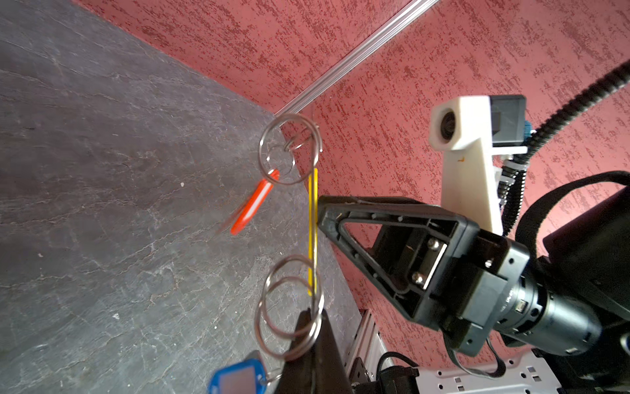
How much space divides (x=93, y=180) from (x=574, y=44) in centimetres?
99.3

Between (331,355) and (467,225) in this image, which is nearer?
(331,355)

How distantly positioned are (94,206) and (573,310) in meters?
0.428

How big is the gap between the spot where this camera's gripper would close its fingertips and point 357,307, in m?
0.664

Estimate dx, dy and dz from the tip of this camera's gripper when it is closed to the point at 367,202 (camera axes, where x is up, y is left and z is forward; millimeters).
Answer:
(46, -38, 56)

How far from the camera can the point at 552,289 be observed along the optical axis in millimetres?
151

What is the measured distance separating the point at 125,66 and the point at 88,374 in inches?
15.31

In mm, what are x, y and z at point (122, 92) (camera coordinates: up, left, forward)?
(143, 282, 328)

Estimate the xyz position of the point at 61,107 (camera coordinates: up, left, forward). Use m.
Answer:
(0.095, 0.289, 0.254)

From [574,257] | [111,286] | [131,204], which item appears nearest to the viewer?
[574,257]

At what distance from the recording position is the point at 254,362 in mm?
103

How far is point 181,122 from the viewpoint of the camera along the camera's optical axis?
1.318 ft

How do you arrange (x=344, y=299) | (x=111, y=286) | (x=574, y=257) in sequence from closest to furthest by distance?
1. (x=574, y=257)
2. (x=111, y=286)
3. (x=344, y=299)

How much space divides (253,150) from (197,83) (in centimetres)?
18.0

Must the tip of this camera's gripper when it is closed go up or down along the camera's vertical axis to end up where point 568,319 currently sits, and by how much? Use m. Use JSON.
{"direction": "down", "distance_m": 0.027}

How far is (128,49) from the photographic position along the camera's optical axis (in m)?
0.373

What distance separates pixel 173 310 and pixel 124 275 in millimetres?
64

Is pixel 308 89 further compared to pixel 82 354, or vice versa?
pixel 308 89

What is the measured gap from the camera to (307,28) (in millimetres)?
570

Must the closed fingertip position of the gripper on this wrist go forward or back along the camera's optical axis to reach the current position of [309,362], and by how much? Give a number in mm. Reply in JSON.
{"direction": "back", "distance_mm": 27}

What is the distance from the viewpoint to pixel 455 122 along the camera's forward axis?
148mm

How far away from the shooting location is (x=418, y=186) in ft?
2.256

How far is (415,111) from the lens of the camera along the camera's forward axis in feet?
2.254

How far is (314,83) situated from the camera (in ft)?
2.591

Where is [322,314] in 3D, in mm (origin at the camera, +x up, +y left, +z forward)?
(-44, -4, 88)

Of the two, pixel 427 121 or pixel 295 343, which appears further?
pixel 427 121

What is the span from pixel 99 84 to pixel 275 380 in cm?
45.6
